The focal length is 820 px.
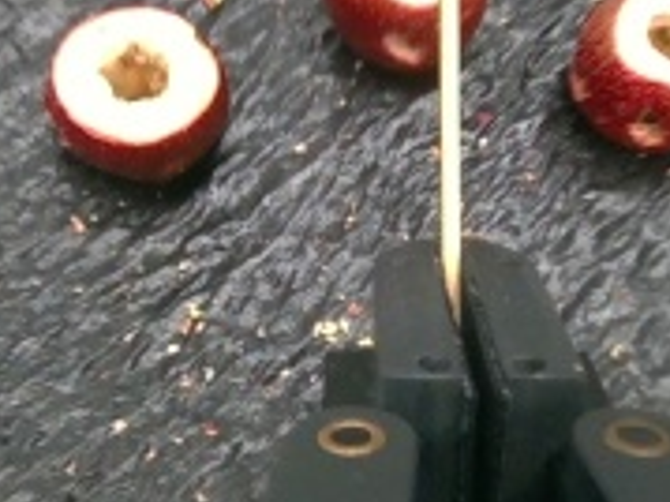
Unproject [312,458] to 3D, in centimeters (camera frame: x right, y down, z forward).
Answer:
(-0.2, 1.8, 6.9)

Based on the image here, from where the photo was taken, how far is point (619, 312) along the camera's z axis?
0.465 ft

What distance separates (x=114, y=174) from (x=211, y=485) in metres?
0.054

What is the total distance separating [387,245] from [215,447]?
0.046 meters

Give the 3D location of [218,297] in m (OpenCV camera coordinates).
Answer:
(-0.020, 0.008, 0.139)

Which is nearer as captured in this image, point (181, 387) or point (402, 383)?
point (402, 383)

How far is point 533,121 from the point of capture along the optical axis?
15.7 centimetres

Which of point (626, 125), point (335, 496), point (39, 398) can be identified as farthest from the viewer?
point (626, 125)

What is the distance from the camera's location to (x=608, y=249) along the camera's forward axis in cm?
14.7

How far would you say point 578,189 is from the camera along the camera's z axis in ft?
0.498

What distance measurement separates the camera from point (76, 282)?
0.136 metres

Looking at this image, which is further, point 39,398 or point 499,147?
point 499,147

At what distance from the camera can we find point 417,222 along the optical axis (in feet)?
0.486

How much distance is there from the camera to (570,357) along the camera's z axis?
0.078 meters

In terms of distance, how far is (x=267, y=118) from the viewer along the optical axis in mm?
154

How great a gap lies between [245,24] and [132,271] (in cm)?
5.5
